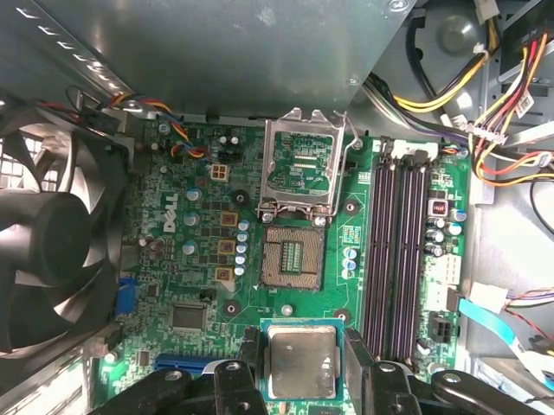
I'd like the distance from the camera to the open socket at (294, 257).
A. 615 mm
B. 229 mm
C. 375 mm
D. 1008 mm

B

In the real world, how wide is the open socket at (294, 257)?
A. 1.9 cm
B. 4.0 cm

B

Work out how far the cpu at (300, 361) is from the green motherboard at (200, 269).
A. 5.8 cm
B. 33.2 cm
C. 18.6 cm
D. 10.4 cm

D

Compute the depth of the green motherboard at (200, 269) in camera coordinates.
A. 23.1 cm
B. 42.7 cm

A

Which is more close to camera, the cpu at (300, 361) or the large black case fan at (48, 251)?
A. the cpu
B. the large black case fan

B

